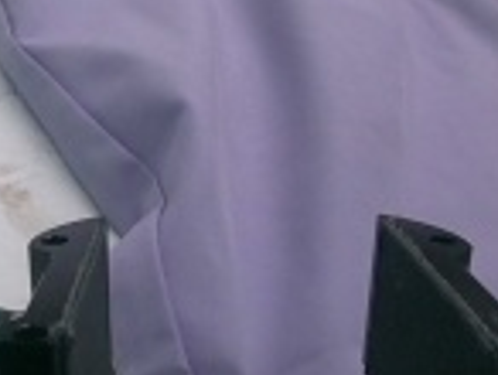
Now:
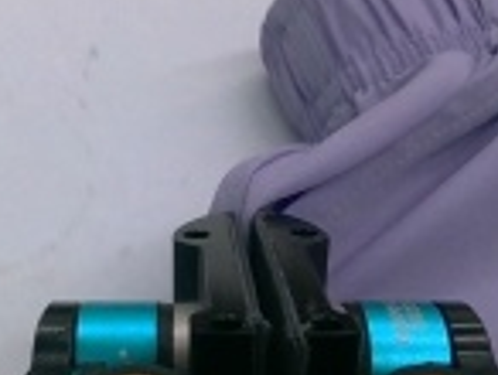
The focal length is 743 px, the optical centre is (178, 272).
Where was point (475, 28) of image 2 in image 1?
out of view
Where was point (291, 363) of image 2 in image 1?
on the gripper
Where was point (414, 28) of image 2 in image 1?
out of view
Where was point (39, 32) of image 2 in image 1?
out of view
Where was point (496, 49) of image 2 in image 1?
out of view
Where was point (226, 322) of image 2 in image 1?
on the gripper
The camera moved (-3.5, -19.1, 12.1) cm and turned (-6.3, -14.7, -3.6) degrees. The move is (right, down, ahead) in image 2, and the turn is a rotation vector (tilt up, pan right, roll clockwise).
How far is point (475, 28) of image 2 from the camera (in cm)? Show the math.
Match in image 1: out of view, so can't triangulate
Depth ≈ 15.4 cm
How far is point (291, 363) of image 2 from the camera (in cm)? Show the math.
Match in image 1: it moves with the camera, so can't triangulate
Depth ≈ 8.3 cm
